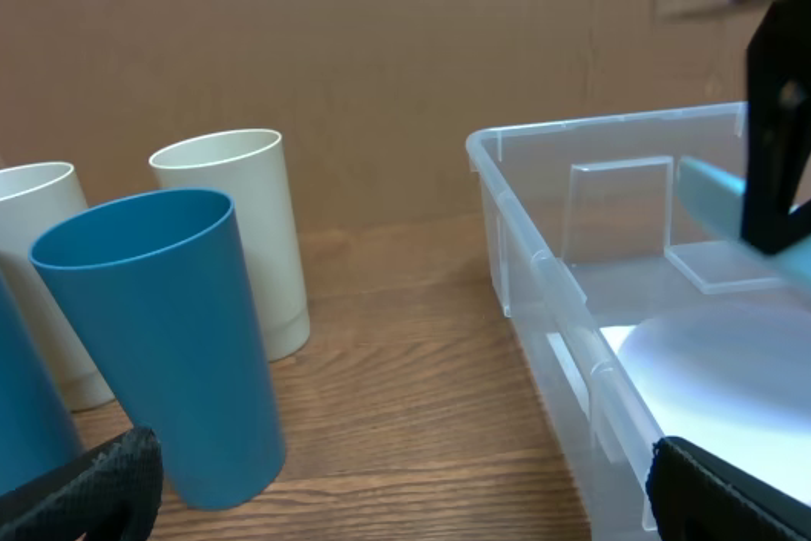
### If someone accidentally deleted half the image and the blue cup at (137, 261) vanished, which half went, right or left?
left

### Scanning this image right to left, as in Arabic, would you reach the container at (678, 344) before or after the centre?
before

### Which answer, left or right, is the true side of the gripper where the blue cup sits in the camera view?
left

